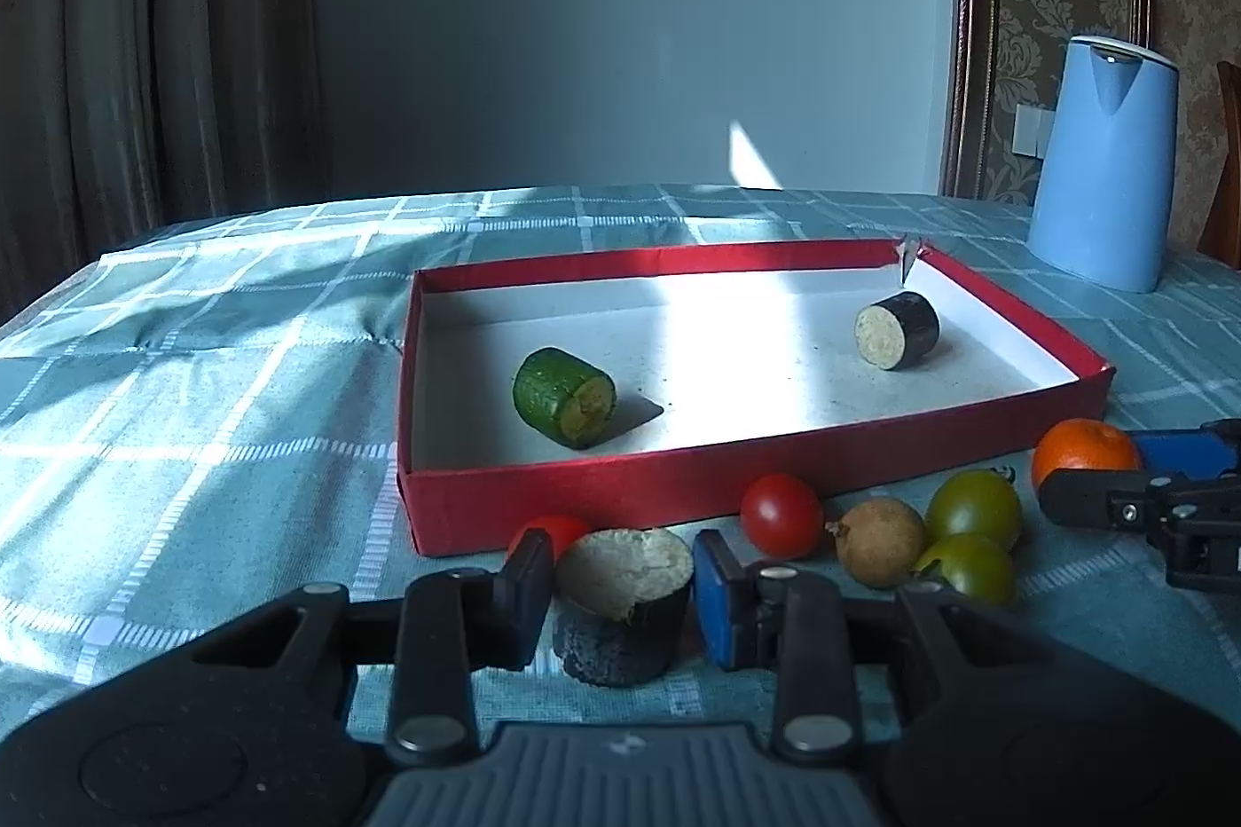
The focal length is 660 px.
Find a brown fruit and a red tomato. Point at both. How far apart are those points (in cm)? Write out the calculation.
Brown fruit: at (877, 535), depth ≈ 18.2 cm
Red tomato: at (784, 519), depth ≈ 19.4 cm
Offset in the image plane ≈ 2.7 cm
Depth offset = 19.4 - 18.2 = 1.2 cm
Distance = sqrt(offset in the image plane^2 + depth offset^2) = sqrt(2.7^2 + 1.2^2) = 3.0 cm
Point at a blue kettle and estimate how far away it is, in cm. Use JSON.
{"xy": [1110, 167], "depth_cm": 45.2}
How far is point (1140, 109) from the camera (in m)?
0.41
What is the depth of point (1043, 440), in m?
0.20
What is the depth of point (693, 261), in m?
0.38
